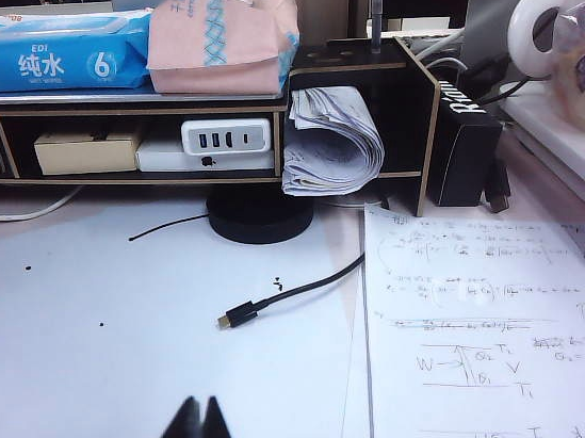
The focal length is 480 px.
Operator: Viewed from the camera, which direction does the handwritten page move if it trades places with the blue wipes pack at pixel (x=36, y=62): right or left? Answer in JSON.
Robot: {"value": "left"}
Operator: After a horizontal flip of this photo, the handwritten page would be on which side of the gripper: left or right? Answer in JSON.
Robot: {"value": "left"}
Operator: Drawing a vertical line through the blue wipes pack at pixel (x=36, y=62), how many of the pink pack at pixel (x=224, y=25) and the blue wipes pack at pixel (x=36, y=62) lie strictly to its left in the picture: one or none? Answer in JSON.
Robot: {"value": "none"}
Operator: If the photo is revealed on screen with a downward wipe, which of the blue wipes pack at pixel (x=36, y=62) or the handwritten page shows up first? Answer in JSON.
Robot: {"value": "the blue wipes pack"}
